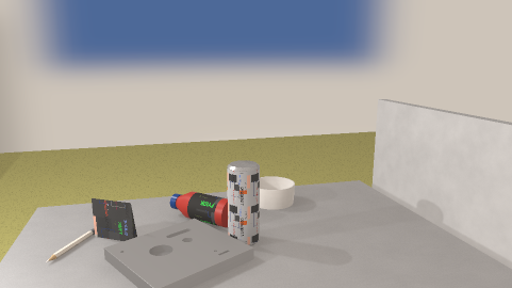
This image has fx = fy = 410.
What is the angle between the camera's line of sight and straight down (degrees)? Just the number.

78

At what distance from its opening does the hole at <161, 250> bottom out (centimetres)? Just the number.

1

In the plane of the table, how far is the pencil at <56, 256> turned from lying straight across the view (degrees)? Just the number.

75

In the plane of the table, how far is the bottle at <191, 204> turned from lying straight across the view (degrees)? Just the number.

30

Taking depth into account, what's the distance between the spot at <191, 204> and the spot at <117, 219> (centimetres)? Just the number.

14

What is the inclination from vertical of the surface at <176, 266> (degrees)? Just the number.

90

